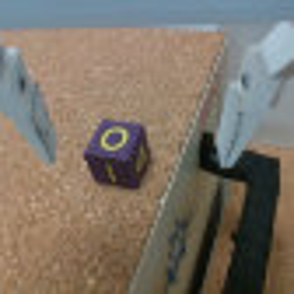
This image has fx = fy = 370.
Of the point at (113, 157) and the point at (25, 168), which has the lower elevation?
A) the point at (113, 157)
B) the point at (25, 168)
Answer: B
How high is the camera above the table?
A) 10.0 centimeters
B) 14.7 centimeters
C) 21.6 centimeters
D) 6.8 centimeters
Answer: C
